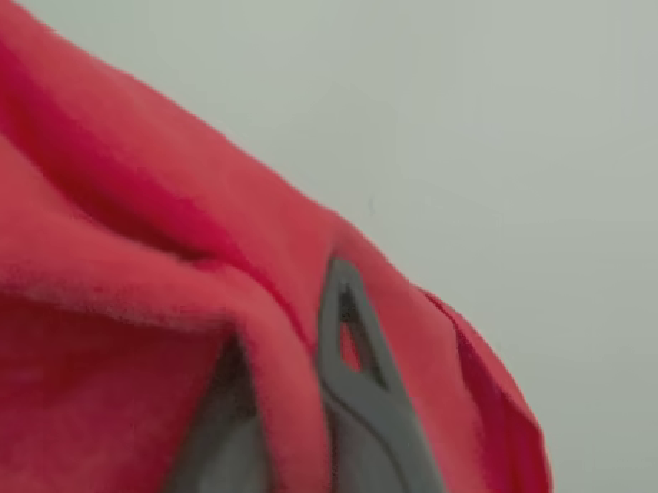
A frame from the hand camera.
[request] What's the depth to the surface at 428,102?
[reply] 19.8 inches
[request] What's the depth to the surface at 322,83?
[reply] 21.0 inches
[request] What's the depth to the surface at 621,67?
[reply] 17.4 inches
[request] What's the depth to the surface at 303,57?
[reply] 21.0 inches
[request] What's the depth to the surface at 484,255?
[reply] 20.1 inches
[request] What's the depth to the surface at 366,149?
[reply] 20.9 inches
